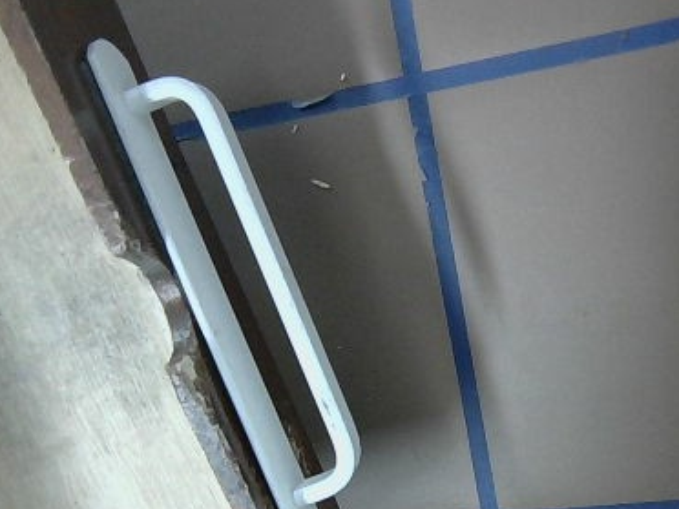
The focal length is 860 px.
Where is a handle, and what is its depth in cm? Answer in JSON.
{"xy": [130, 103], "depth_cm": 30.2}
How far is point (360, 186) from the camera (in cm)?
43.3
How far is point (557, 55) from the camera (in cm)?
39.3
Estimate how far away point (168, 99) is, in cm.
30.3
